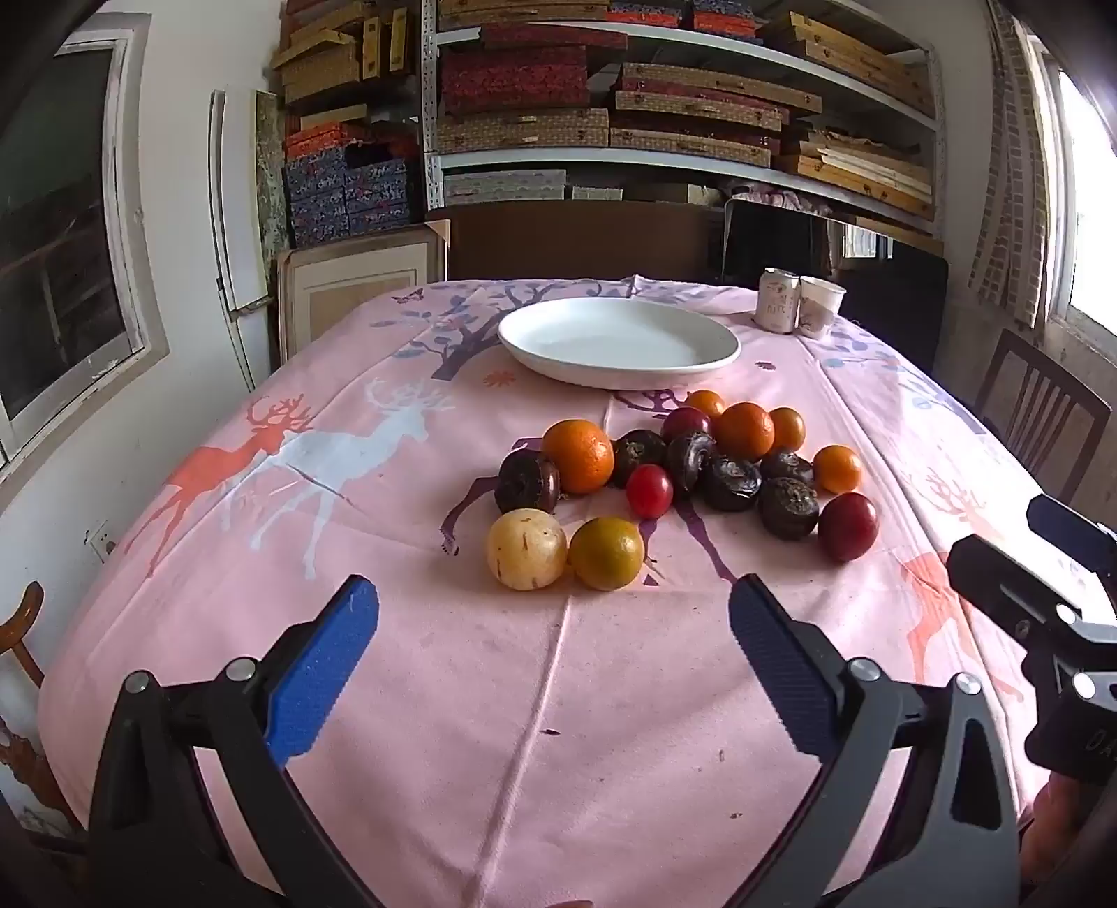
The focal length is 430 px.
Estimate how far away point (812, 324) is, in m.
0.526
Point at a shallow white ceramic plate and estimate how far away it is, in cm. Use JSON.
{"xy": [595, 341], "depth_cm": 47.6}
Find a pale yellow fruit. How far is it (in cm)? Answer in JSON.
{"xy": [525, 550], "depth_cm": 19.8}
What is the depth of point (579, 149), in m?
1.059
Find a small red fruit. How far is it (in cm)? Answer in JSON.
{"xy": [649, 489], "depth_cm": 24.5}
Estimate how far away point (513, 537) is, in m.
0.202
